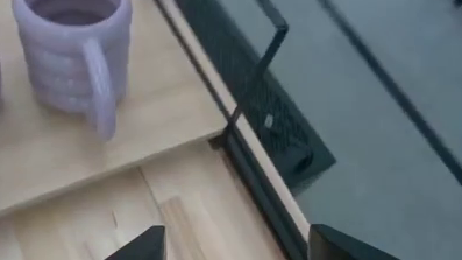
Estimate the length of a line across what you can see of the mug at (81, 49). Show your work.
Actual size ≈ 7.7 cm
Opposite edges: (22, 45), (127, 53)
Size in pixels = √((127 - 22)² + (53 - 45)²) = 105 px
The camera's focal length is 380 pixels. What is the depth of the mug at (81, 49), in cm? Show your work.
Distance = focal length × actual size / size in pixels = 380 × 7.7 / 105 = 27.9 cm
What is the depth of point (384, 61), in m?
1.857
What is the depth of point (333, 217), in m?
1.423
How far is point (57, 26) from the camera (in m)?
0.260
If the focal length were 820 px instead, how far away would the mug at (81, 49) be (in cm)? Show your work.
Distance = focal length × actual size / size in pixels = 820 × 7.7 / 105 = 60.1 cm
